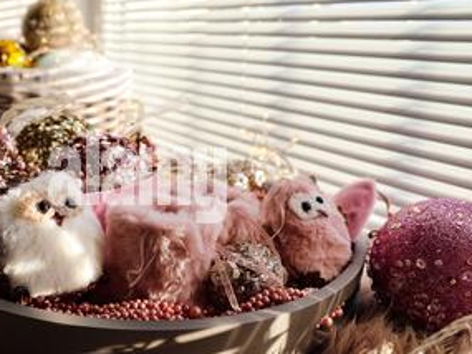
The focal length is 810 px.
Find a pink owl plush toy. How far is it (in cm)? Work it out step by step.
Position in the image: (317, 225)
Edges: (277, 247), (375, 194)
Span in pixels = √((375 - 277)² + (247 - 194)²) = 111 px
Actual span ≈ 8.7 cm
Distance = focal length × actual span / span in pixels = 810 × 8.7 / 111 = 63.5 cm
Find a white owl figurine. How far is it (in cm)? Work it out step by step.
Position in the image: (48, 235)
Edges: (33, 179), (65, 291)
Span in pixels = √((65 - 33)² + (291 - 179)²) = 116 px
Actual span ≈ 8.5 cm
Distance = focal length × actual span / span in pixels = 810 × 8.5 / 116 = 59.4 cm
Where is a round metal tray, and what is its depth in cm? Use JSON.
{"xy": [93, 338], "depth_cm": 54.8}
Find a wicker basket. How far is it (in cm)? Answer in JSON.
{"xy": [53, 81], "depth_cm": 98.3}
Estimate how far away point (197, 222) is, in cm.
60.8
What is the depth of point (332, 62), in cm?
85.8
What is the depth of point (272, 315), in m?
0.569
